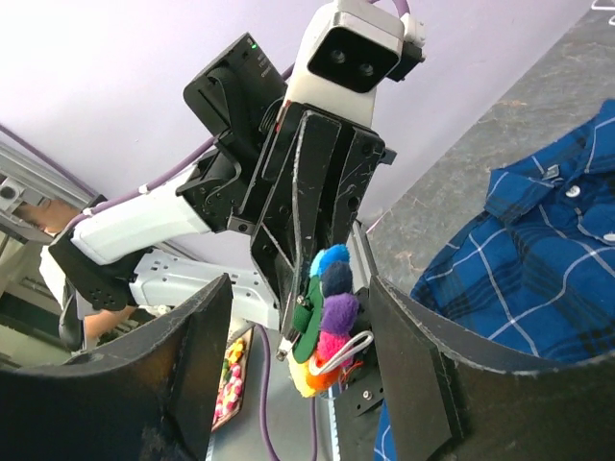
1. does the camera sit more than 0.5 m from the dark-blue plaid shirt located at column 539, row 270
no
2. Tell me if the spot at pixel column 407, row 86 is beyond 0.29 m from the camera.
yes
3. What depth does the camera see the spot at pixel column 369, row 239 at, in metres? Answer in a sentence.
I'd estimate 0.694 m.
4. Estimate the camera's range to the spot at pixel column 263, row 265. I need it in metres. Tell me briefly.
Estimated at 0.238 m.
5. What's nearer the camera in this picture, the brooch located at column 327, row 322 or the spot at pixel column 505, row 166? Answer in a sentence.
The brooch located at column 327, row 322 is the nearer one.
6. i need the depth for the spot at pixel column 36, row 306
I need it in metres. Tell me briefly.
Maybe 4.719 m.
